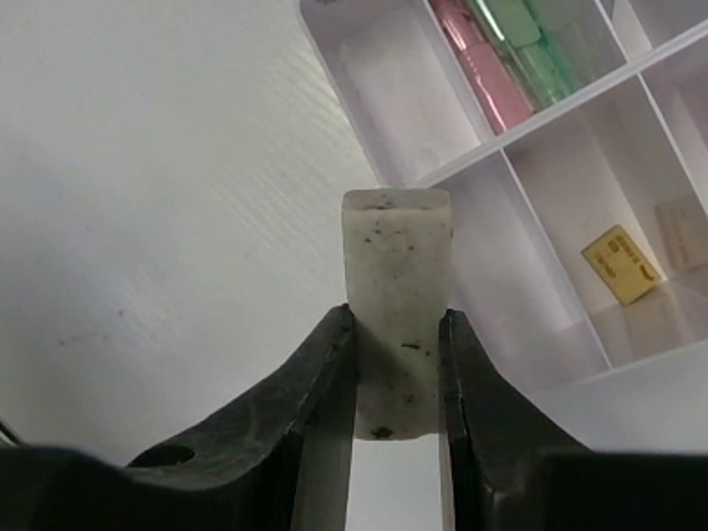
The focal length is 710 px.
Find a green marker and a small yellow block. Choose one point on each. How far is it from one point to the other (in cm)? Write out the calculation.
Green marker: at (495, 4), depth: about 32.9 cm
Small yellow block: at (616, 259), depth: about 33.4 cm
Gap across the image: about 13.2 cm
Depth gap = 33.4 - 32.9 = 0.5 cm
Straight-line distance = sqrt(gap across the image^2 + depth gap^2) = sqrt(13.2^2 + 0.5^2) = 13.2 cm
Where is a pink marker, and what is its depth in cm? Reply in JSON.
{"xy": [504, 100], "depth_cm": 33.5}
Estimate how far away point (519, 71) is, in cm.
33.3
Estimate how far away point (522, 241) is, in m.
0.35
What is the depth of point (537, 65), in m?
0.33
